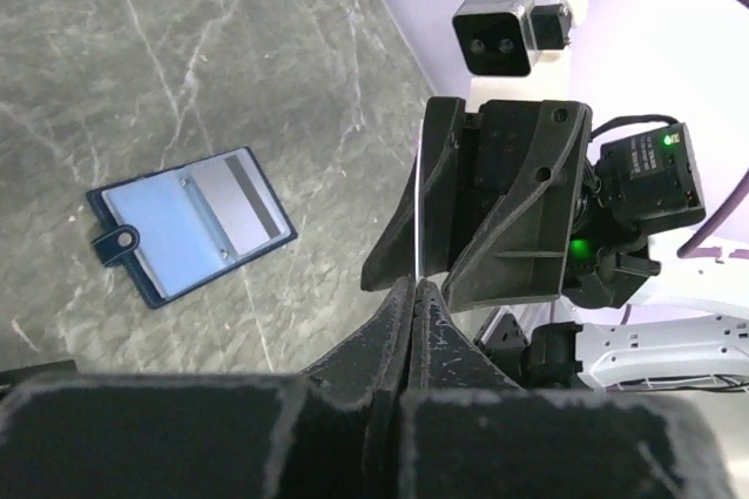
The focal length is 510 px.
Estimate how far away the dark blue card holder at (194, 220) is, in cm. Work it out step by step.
True size ≈ 15.9 cm
Opposite edges: (101, 261), (265, 178)
Size in the image = sqrt((265 - 101)^2 + (261 - 178)^2) = 184 px
Distance from the camera = focal length * true size / size in the image = 510 * 15.9 / 184 = 44.1 cm
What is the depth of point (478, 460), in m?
0.03
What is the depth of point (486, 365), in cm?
8.5
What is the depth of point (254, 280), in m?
0.47
